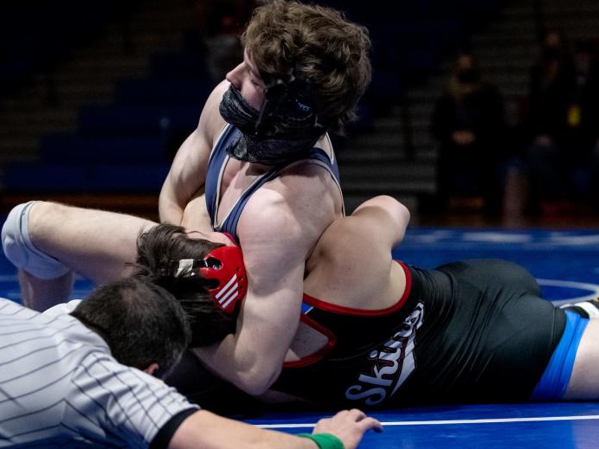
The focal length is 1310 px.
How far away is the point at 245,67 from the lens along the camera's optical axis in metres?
3.25

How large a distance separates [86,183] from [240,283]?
942cm

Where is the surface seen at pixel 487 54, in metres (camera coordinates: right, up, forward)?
(1.88, 1.70, 13.22)

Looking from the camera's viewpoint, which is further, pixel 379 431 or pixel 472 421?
pixel 472 421

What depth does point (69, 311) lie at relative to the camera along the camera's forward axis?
9.24ft

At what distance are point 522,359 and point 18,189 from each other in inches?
380

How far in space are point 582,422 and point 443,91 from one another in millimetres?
9752

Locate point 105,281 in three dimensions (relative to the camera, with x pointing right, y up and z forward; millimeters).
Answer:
(-533, -157, 3581)

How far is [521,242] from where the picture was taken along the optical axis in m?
8.51

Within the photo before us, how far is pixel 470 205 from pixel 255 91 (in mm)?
8735

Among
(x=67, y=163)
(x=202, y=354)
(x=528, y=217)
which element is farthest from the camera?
(x=67, y=163)

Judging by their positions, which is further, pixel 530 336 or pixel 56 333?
pixel 530 336

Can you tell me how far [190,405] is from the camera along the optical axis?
2.46 meters

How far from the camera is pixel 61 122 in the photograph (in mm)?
13993

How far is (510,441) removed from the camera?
3.08 m

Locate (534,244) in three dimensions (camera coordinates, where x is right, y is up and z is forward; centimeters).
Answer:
(149, -13, 840)

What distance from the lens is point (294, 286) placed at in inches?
124

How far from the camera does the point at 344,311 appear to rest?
3.36 m

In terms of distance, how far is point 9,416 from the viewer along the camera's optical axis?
2.45m

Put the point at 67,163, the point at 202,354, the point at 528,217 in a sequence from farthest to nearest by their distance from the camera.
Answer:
the point at 67,163 → the point at 528,217 → the point at 202,354

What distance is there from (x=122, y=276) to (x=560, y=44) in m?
8.19

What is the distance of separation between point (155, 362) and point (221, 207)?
969mm
